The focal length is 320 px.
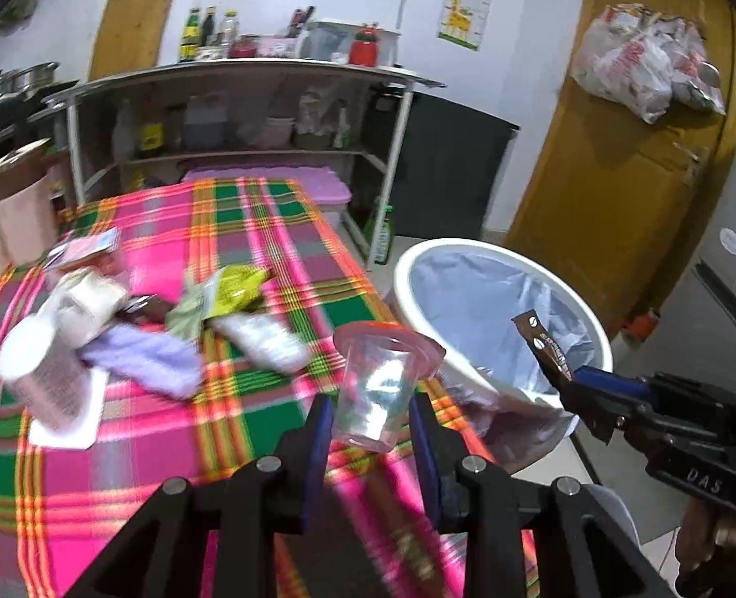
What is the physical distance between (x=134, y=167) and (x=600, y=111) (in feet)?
6.230

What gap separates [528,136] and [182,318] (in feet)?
5.356

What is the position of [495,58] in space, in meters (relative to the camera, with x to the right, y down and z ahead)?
(0.613, -1.190, 1.142)

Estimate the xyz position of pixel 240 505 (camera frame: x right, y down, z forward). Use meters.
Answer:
(-0.030, 0.047, 0.058)

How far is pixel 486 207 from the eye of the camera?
1464mm

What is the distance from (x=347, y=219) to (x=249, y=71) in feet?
2.635

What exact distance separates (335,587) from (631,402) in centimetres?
16.7

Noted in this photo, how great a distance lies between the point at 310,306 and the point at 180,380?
117 millimetres

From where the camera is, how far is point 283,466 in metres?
0.075

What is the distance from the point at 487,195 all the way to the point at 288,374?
1.494m

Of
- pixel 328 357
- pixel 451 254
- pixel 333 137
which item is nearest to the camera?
pixel 328 357

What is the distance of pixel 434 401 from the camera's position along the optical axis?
7.62 inches

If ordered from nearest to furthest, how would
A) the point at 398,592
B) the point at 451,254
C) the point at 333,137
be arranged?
the point at 398,592 < the point at 451,254 < the point at 333,137

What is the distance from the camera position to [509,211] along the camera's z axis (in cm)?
154.8

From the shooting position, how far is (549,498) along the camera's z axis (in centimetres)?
6.1

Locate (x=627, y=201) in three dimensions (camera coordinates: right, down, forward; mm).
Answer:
(1001, -399, 892)

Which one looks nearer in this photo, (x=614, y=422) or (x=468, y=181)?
(x=614, y=422)

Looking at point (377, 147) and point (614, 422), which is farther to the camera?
point (377, 147)

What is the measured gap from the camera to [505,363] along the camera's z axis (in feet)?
1.294

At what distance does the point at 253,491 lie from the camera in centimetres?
6.3

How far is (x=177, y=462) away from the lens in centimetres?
13.0

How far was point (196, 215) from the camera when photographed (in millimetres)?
328

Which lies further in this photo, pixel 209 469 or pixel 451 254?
pixel 451 254
